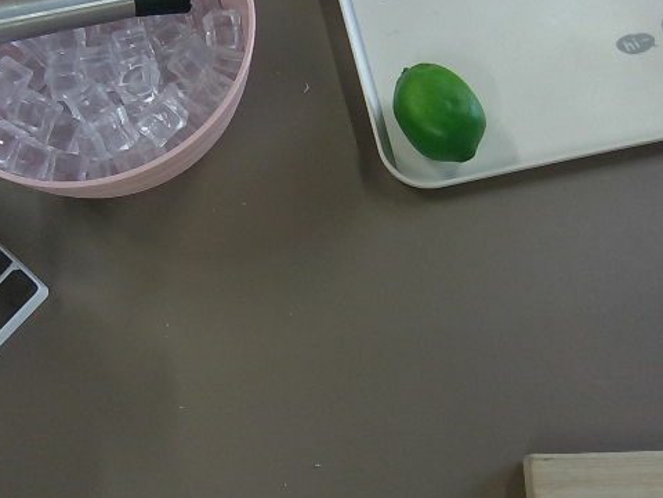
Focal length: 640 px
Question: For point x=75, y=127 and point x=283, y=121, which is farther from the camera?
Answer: point x=283, y=121

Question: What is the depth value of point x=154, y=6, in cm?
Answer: 37.6

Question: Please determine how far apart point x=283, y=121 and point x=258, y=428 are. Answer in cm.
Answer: 20.6

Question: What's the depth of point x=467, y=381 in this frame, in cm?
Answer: 40.3

